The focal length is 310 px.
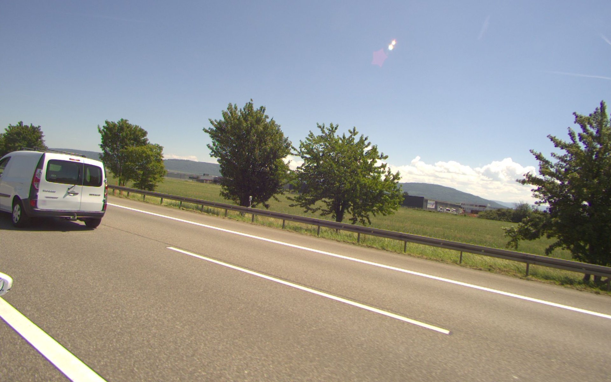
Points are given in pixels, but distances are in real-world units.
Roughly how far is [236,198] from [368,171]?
961cm

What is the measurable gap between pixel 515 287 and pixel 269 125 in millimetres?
19186

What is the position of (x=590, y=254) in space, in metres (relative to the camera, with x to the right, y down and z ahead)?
(10.62, 1.97, 11.77)

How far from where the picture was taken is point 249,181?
2263 cm

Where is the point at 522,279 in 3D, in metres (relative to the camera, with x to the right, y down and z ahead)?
(6.56, 2.35, 9.56)

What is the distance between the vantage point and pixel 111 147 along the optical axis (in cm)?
3295

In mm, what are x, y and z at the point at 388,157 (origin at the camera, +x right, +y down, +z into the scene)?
(5685, -2835, 21796)

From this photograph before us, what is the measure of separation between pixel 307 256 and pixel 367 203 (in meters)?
11.1

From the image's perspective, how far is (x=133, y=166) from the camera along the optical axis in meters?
31.0

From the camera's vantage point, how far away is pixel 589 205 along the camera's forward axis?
476 inches

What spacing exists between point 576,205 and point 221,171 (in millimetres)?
19880

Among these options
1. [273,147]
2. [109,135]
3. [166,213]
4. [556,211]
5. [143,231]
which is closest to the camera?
[143,231]

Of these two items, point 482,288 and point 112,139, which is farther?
point 112,139

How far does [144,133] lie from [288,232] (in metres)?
27.8

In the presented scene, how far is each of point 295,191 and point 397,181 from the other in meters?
7.41

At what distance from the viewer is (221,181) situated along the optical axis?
22.7 metres

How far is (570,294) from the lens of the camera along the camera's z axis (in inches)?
321

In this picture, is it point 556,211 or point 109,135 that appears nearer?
point 556,211

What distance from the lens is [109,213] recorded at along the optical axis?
24.6 feet

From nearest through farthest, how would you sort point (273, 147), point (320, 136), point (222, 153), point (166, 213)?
point (166, 213), point (320, 136), point (273, 147), point (222, 153)

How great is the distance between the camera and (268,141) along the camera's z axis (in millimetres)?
22670

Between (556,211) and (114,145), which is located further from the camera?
(114,145)

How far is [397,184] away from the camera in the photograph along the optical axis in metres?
17.9
